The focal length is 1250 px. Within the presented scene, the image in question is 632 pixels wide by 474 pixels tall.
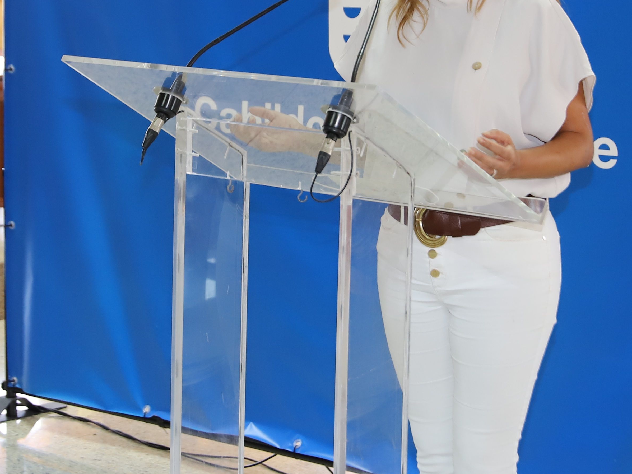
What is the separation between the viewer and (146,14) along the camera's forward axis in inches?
141

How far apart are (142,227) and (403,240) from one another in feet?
5.74

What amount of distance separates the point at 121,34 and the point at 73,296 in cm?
83

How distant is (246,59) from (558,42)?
4.79 feet

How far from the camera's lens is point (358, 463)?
2011mm

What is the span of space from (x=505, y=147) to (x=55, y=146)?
2.14 meters

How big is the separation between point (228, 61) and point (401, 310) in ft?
5.27

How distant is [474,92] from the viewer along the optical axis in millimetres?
2139

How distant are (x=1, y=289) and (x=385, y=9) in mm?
3908

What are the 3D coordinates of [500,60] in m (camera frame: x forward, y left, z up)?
(2.12, -0.31, 0.30)

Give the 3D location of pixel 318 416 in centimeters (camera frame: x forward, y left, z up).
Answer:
(293, 0, -41)

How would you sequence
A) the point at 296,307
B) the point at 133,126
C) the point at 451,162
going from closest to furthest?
the point at 451,162 < the point at 296,307 < the point at 133,126

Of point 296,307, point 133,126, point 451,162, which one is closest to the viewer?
point 451,162

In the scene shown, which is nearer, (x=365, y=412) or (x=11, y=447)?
(x=365, y=412)

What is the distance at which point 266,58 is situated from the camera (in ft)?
11.2

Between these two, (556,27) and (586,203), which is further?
(586,203)

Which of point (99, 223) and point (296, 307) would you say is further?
point (99, 223)

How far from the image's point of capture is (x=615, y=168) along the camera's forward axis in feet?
9.86

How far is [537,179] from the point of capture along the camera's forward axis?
2194mm

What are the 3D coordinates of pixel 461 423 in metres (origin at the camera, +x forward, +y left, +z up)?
(2.15, -0.24, -0.31)

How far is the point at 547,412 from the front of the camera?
3.17 meters

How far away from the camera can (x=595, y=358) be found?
3.09m

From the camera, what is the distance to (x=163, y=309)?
3692mm
